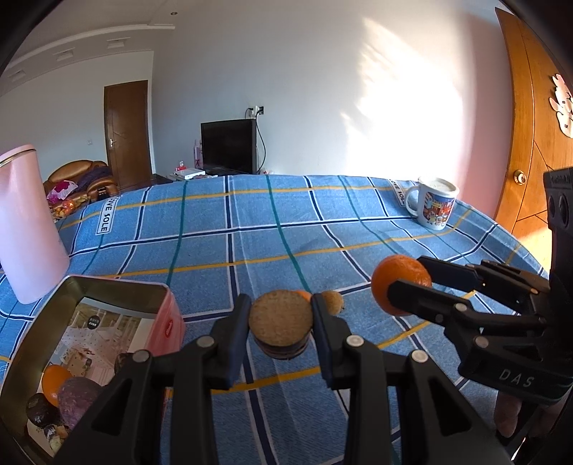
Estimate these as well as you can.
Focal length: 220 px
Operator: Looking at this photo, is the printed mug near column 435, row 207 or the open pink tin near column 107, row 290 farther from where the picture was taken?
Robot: The printed mug
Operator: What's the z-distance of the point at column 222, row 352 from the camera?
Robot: Around 7.3 cm
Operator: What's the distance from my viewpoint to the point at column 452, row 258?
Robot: Around 29.3 cm
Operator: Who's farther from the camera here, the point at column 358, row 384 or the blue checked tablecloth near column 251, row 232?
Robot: The blue checked tablecloth near column 251, row 232
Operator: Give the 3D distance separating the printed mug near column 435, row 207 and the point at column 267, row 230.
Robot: Around 33.9 cm
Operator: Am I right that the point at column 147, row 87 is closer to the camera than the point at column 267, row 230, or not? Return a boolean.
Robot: False
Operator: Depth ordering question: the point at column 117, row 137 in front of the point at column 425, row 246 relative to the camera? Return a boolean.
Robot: False
